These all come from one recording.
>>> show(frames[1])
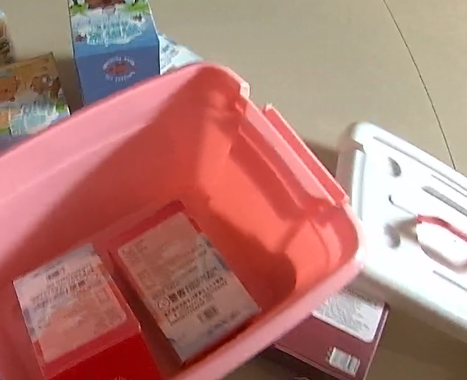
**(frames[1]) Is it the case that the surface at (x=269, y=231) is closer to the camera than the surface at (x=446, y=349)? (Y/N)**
Y

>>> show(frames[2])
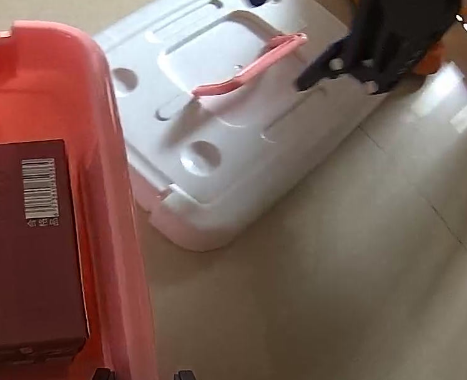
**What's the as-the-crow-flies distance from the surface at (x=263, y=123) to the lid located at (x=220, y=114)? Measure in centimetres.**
Roughly 3.3cm in a straight line.

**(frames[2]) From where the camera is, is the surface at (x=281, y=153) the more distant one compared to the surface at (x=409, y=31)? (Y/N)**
Y

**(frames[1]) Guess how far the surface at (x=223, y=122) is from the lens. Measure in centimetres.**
Estimated at 35.0cm.

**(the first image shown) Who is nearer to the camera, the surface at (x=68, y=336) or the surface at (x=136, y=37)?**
The surface at (x=68, y=336) is the nearer one.

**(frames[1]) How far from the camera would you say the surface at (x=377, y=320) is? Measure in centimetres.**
About 35.9cm.

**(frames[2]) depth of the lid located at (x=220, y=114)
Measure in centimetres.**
35.1cm or so.

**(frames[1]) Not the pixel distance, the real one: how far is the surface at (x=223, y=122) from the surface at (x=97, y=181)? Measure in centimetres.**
It's about 10.6cm.

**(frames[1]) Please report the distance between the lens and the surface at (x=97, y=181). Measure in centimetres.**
That's 34.9cm.

